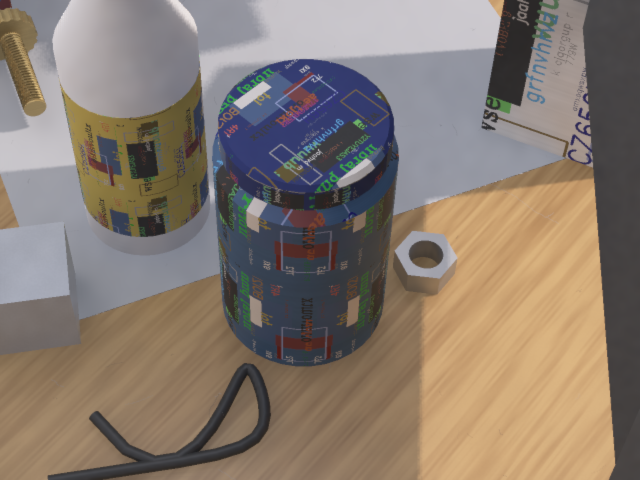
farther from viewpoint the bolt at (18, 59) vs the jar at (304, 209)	the bolt
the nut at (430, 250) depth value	0.63 meters
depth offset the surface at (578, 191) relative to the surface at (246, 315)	0.09 meters
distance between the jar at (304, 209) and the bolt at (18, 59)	0.24 meters
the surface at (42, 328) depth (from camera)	0.59 meters
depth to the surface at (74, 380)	0.59 meters
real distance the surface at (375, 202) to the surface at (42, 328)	0.17 meters
